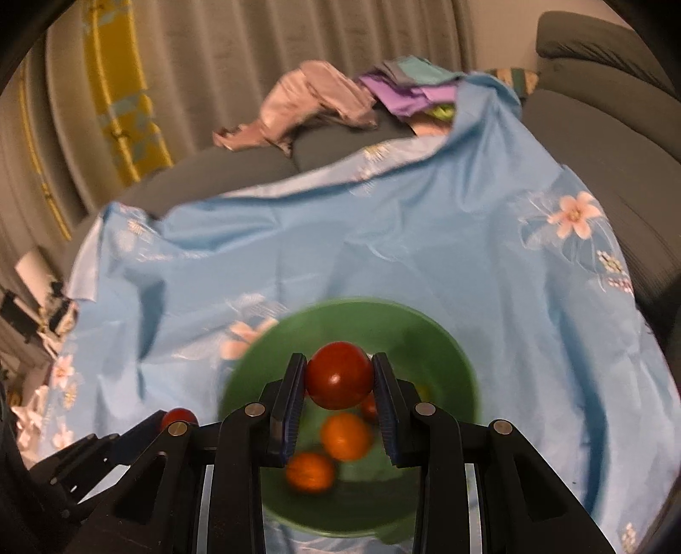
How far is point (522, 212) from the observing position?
15.34 inches

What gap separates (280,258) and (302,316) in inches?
8.59

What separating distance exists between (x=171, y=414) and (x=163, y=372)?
0.21 meters

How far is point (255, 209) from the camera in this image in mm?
511

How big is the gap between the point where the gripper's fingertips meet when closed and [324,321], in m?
0.13

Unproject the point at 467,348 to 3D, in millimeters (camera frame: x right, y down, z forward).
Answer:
(144, 63, 267)

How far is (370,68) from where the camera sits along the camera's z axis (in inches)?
17.84

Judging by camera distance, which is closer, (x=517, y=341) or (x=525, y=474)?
(x=525, y=474)

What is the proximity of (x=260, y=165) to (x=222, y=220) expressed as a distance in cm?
13.9

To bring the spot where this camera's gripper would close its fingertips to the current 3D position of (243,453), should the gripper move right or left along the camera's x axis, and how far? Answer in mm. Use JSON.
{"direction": "left", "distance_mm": 27}

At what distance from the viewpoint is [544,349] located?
0.789 feet

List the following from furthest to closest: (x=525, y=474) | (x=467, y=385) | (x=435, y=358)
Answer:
(x=435, y=358)
(x=467, y=385)
(x=525, y=474)

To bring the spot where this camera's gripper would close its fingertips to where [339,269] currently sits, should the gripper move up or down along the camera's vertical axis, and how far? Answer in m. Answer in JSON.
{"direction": "up", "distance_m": 0.068}

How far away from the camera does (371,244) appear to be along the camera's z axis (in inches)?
15.81

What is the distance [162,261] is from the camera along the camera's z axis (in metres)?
0.49

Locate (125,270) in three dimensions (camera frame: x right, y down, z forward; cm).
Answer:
(-46.0, -4.6, 42.5)

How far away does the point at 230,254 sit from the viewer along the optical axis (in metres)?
0.50

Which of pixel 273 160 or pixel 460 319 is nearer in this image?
pixel 460 319

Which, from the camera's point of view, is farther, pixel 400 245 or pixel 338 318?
pixel 400 245

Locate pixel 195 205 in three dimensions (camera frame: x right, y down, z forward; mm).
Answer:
(-300, -182, 467)

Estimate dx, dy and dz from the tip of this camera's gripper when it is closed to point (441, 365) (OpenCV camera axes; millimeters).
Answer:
(89, 28, 85)

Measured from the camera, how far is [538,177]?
0.38 m

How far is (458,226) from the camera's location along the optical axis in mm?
434

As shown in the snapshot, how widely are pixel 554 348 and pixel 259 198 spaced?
56.1cm

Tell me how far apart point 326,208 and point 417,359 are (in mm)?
378

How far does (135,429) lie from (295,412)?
0.395 ft

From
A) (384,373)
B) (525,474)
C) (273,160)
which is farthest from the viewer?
(273,160)
